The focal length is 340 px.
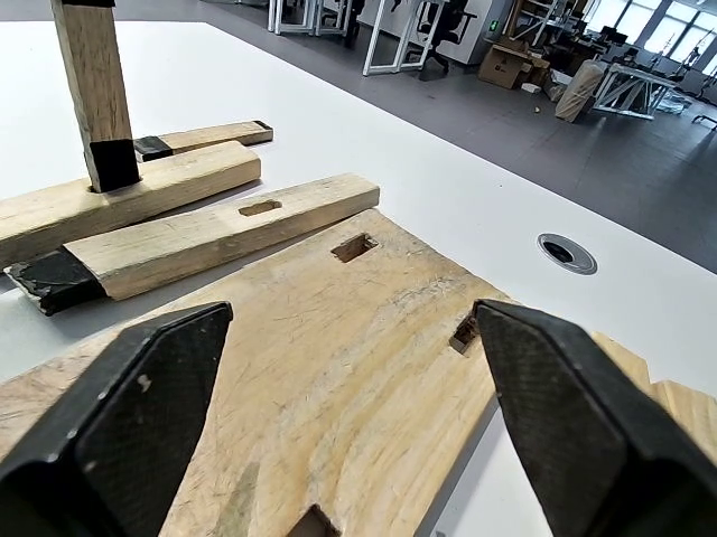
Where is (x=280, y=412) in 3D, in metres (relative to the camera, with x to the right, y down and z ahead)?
(-0.029, 0.048, 0.132)

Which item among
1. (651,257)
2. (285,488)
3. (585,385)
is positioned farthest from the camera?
(651,257)

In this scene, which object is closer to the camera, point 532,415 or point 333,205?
point 532,415

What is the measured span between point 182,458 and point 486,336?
0.261 feet

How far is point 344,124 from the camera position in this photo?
16.67 inches

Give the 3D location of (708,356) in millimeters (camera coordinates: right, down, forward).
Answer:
(282, 54, 268)

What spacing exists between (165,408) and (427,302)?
5.91 inches

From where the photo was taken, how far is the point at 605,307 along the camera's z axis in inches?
11.11

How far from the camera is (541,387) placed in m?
0.068

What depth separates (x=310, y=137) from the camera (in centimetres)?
37.5

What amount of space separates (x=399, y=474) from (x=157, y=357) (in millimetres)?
97

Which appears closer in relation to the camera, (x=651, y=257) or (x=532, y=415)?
(x=532, y=415)

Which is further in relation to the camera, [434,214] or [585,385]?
[434,214]

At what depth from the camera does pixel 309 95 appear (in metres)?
0.463

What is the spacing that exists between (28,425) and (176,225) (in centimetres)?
12.2

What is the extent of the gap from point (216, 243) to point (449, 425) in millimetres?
157

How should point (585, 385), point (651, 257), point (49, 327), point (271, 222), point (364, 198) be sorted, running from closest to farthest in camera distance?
point (585, 385)
point (49, 327)
point (271, 222)
point (364, 198)
point (651, 257)

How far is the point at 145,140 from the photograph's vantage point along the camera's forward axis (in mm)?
269

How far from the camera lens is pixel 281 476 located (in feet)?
0.382

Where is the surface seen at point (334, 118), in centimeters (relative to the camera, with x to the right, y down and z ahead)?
(-2.7, -21.6, 43.0)

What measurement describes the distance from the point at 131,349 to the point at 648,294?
1.295ft

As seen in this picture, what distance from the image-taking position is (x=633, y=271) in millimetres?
334

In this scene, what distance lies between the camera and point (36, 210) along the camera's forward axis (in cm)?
17.9
